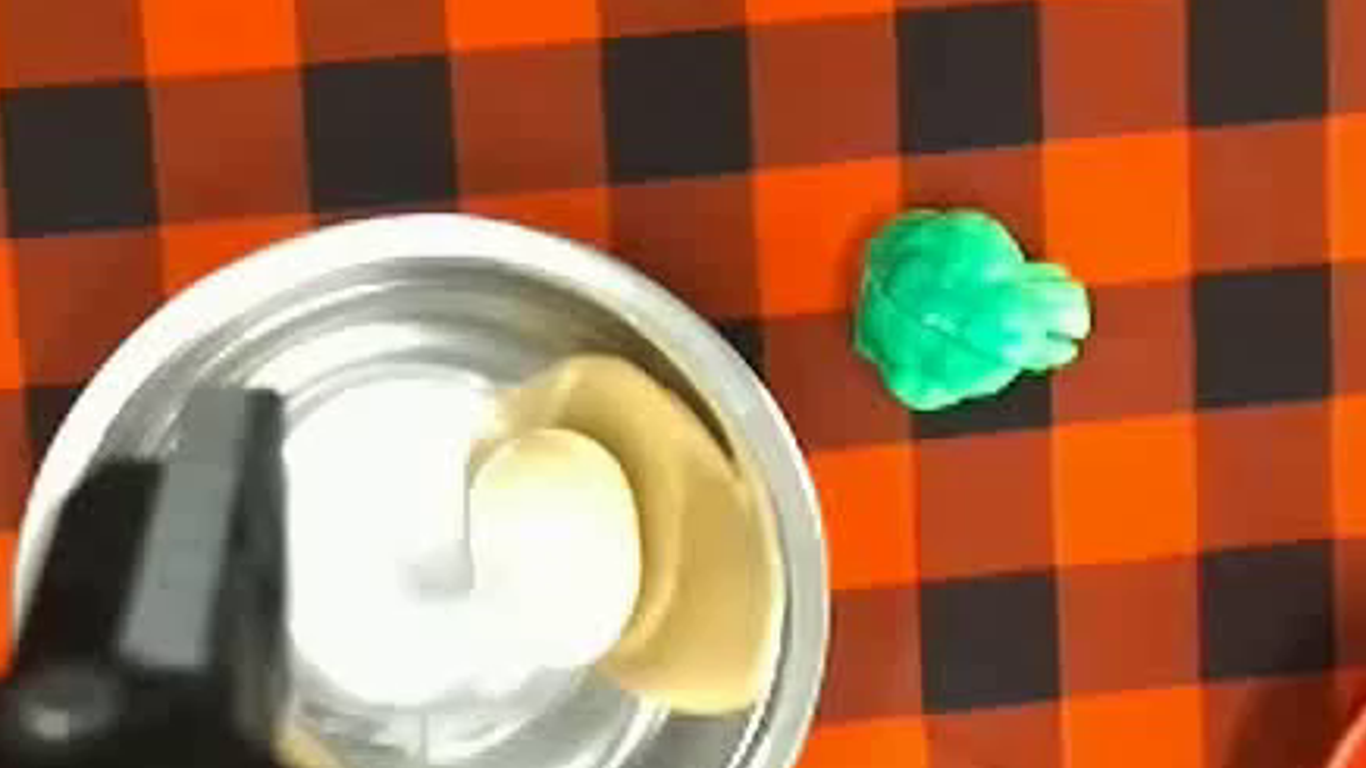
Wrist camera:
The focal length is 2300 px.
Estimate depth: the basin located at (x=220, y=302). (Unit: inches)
Maybe 22.3 inches.
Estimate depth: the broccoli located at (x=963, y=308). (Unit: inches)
Maybe 24.3 inches.
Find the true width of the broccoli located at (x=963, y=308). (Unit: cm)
I'd put it at 6.2 centimeters.
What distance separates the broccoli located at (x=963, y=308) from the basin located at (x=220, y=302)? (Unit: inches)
7.9 inches
